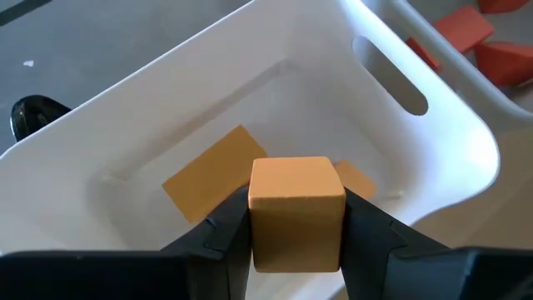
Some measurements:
Pushed sideways the short way to the frame's border, which border does the white bin at (433, 180) hit, left or right?
1) left 2) right
2
Swinging the camera to the left, is the white bin at (433, 180) lost from view later or earlier than the middle of the current shot?
1) earlier 2) later
1
